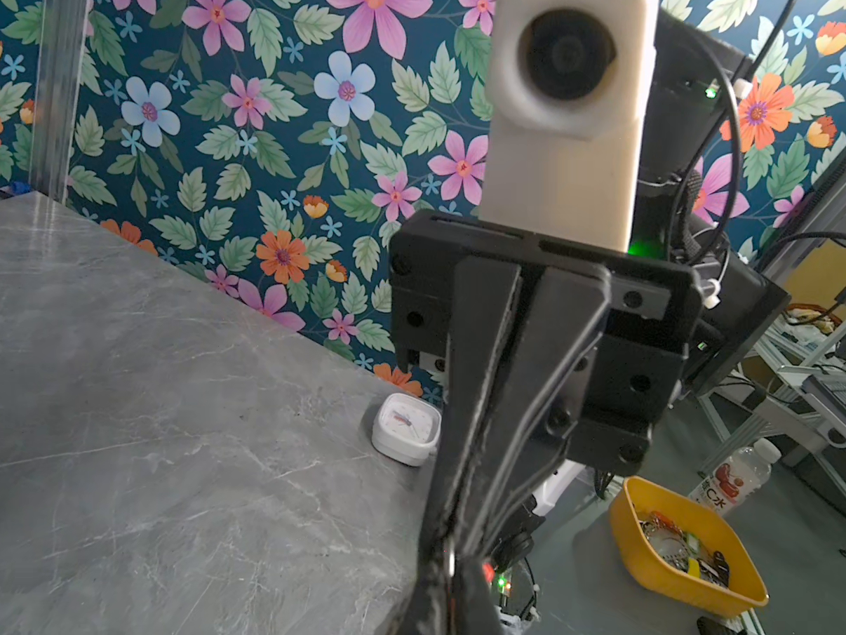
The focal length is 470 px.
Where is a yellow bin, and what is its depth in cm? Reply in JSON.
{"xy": [722, 603], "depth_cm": 69.1}
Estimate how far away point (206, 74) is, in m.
0.67
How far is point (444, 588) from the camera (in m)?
0.09
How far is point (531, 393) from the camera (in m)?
0.12
